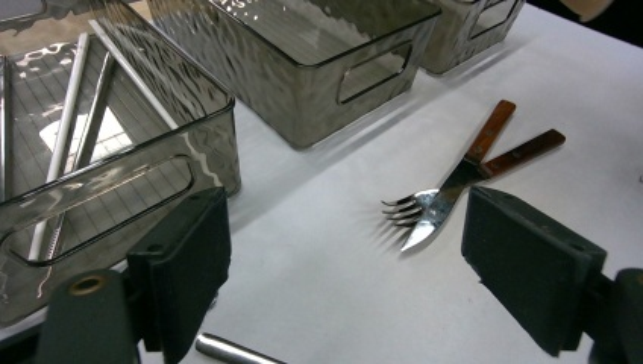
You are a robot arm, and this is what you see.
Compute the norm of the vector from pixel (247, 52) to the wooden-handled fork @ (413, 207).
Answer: 16.4 centimeters
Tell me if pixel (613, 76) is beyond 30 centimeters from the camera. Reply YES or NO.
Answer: YES
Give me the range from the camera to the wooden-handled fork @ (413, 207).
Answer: 23.5 centimeters
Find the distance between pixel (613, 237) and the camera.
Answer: 23.7 centimeters
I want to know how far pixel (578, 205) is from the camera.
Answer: 25.2 centimeters
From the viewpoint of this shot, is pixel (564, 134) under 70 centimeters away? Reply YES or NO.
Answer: YES
